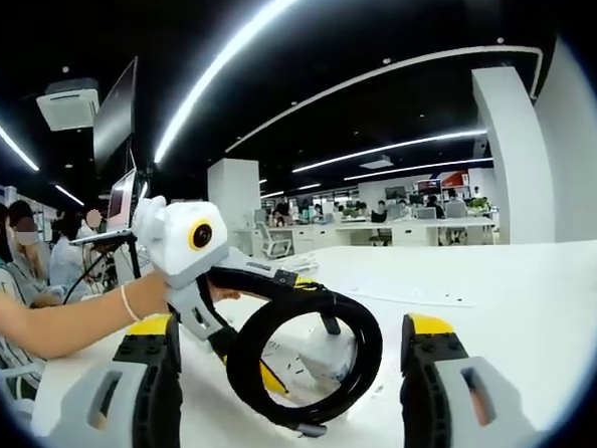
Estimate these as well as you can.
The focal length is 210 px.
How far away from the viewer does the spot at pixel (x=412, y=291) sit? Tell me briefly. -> Depth: 0.38m.
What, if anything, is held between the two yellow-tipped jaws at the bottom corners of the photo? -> Nothing is clearly gripped between the jaws, which are spread apart.
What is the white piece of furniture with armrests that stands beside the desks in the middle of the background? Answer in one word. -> Chair
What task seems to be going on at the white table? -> Someone seems to be using a hand-held gripper device to handle small items on the table.
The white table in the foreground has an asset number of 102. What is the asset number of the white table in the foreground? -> Asset number 102
